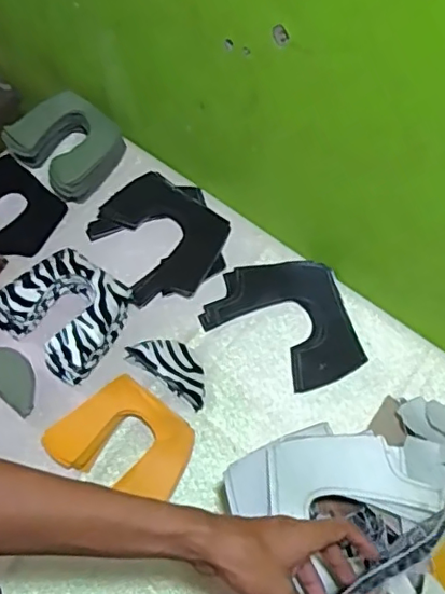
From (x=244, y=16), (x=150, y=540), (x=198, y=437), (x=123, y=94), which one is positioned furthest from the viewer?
(x=123, y=94)

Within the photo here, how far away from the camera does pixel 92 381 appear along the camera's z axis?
80.4cm

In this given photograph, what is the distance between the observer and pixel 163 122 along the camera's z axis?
2.918 feet

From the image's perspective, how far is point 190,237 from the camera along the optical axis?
89.4 cm

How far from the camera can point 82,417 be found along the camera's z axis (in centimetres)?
75.7

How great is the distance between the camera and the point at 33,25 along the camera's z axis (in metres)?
0.92

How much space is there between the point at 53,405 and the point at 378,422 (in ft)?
1.35

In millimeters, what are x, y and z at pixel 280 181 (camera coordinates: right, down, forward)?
(77, -156, 831)

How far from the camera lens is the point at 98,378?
805 millimetres

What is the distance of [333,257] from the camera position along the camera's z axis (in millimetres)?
888

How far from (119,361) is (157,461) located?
0.14 m

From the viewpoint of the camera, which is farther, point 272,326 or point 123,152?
point 123,152

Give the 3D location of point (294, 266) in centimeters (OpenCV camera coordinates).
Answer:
(10.2, -4.5, 89.7)

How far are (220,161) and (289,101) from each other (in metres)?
0.18

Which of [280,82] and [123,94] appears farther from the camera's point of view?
[123,94]

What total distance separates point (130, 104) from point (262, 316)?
378 mm

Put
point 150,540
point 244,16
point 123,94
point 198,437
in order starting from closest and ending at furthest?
1. point 150,540
2. point 244,16
3. point 198,437
4. point 123,94

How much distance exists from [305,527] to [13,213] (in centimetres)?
58.8

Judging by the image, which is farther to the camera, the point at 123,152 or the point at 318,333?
the point at 123,152

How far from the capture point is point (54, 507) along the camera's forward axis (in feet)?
1.49

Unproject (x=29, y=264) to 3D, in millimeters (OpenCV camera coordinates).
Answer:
(-272, -46, 847)

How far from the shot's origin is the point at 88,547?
18.22 inches

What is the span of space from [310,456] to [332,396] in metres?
0.17
